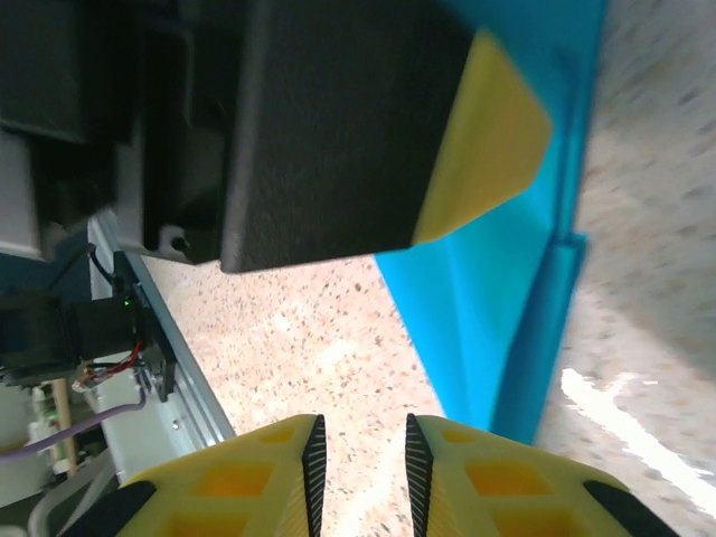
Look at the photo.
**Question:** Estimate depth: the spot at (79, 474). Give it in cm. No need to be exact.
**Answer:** 170 cm

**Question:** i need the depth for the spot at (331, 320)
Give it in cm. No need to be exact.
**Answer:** 21 cm

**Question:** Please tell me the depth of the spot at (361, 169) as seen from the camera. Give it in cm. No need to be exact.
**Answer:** 7 cm

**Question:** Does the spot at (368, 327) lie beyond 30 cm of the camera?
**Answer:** no

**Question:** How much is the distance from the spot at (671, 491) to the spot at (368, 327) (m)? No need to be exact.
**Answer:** 0.11 m

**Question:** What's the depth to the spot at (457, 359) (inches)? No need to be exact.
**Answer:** 6 in

